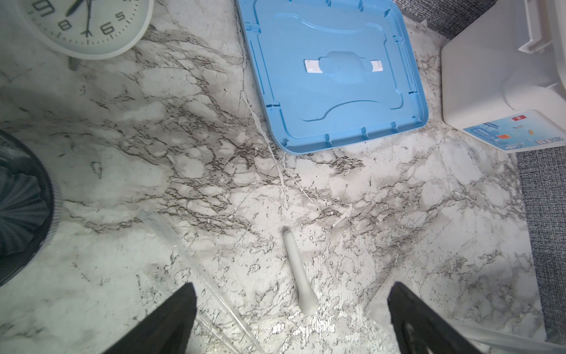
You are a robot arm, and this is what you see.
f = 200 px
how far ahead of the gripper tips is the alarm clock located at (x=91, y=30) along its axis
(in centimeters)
Around 15.6 cm.

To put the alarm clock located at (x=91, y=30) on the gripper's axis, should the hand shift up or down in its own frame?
Up.

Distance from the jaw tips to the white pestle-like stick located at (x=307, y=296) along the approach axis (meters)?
Around 0.096 m.

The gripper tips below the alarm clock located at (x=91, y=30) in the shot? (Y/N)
Y.

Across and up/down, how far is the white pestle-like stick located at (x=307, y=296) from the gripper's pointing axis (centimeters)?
2.2 cm right and 13.8 cm down.

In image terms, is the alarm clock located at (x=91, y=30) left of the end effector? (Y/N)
Y.

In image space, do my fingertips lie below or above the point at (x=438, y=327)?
Above.

